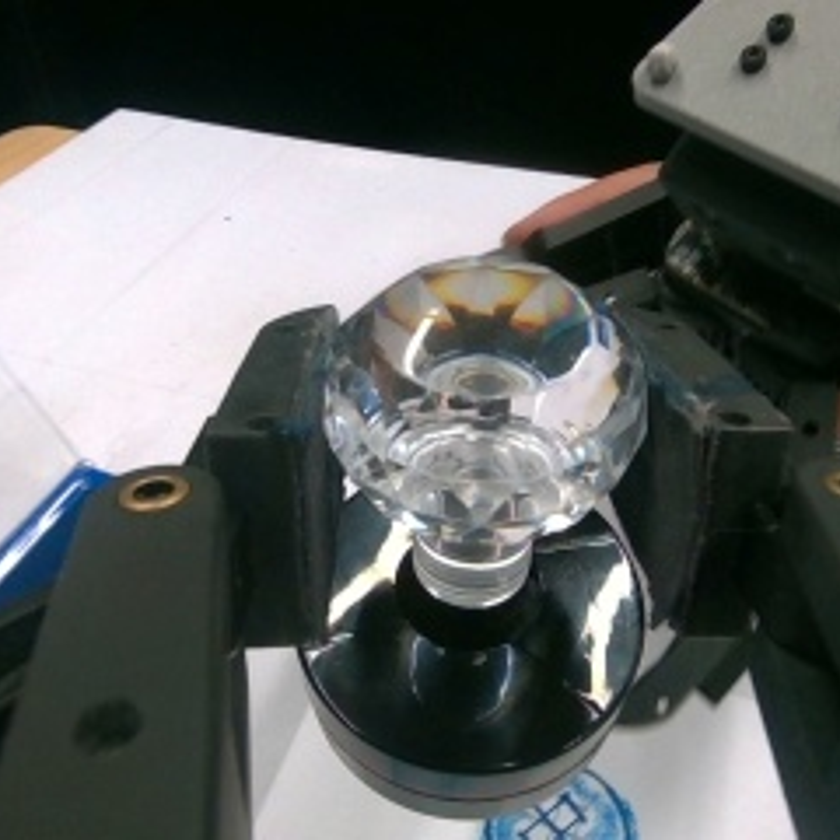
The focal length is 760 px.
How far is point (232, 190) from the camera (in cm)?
49.4
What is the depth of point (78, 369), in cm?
35.8
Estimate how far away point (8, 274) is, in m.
0.418
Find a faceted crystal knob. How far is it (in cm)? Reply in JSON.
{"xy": [484, 372], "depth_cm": 8.1}
